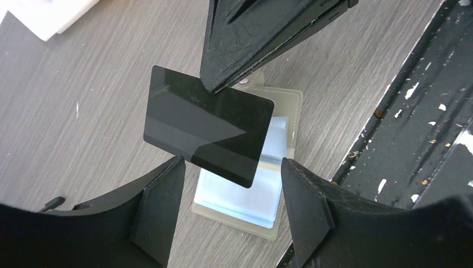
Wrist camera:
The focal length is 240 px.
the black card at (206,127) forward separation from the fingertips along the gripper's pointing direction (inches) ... 0.5
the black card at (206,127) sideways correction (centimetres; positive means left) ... +1.4
